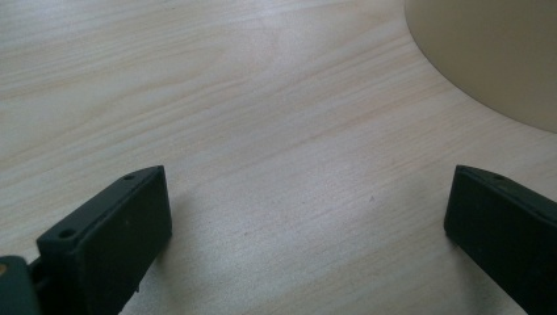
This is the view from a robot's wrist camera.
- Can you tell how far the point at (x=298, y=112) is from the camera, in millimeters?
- Somewhere near 145 mm.
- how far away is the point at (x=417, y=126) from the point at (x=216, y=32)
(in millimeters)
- 124 mm
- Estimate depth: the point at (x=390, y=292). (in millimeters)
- Maybe 113 mm.
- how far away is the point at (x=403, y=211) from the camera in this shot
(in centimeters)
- Approximately 12.6 cm.
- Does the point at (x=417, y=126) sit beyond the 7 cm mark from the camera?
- yes
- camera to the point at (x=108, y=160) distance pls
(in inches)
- Close to 5.3 in.
